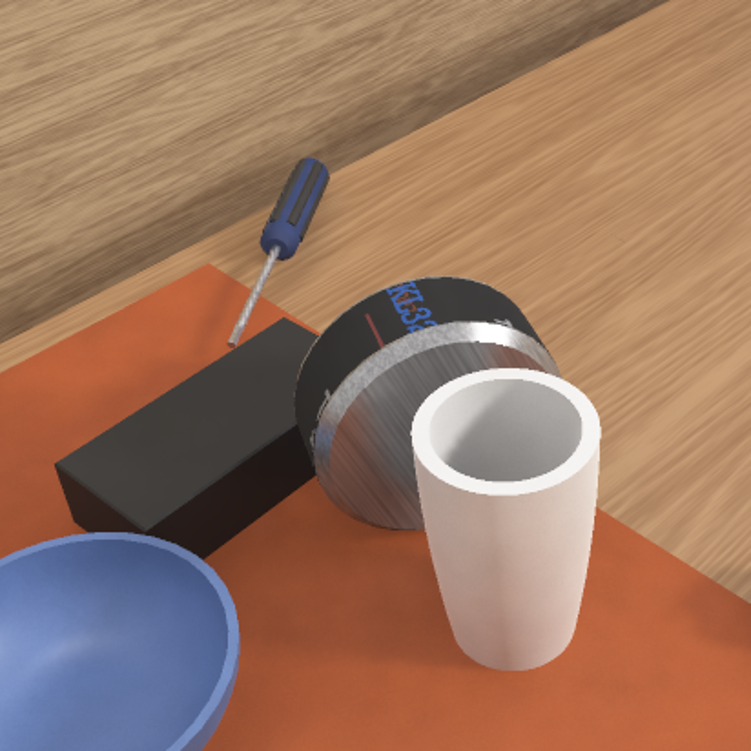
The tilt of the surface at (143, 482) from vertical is 90 degrees.
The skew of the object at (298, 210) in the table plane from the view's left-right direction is 78 degrees.
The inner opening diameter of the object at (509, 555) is 43 mm.
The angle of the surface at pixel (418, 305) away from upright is 89 degrees.
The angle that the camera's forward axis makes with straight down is 51 degrees.
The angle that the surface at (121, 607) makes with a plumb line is 44 degrees.
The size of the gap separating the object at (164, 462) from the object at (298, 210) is 23 mm.
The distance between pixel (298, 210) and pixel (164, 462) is 178 mm.
